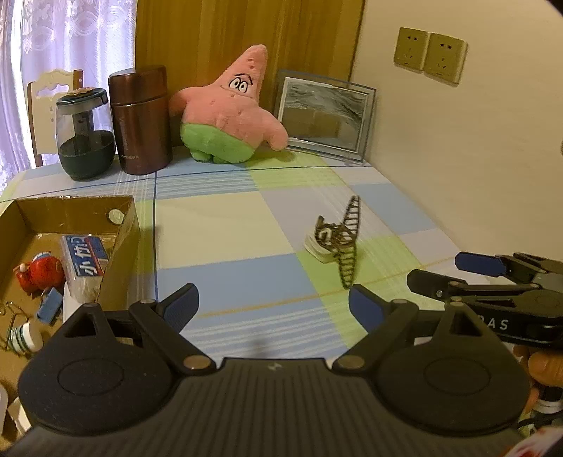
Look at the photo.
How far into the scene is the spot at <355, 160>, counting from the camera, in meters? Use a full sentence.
The range from the camera to the spot at <355, 160> is 0.556 m.
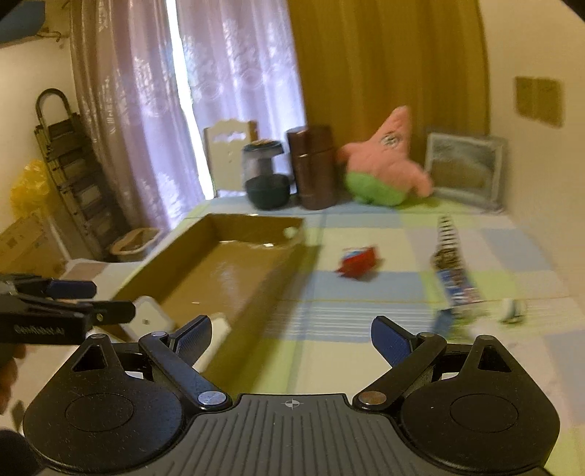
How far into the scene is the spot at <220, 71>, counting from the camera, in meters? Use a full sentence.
The range from the camera to the spot at <220, 71> is 1.297 m.
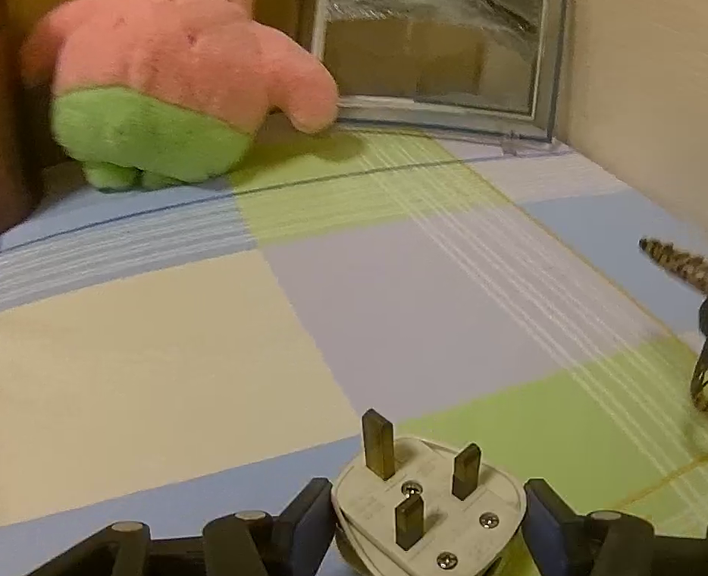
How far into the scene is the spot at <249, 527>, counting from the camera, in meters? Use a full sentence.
The range from the camera to the spot at <249, 527> is 0.100 m.
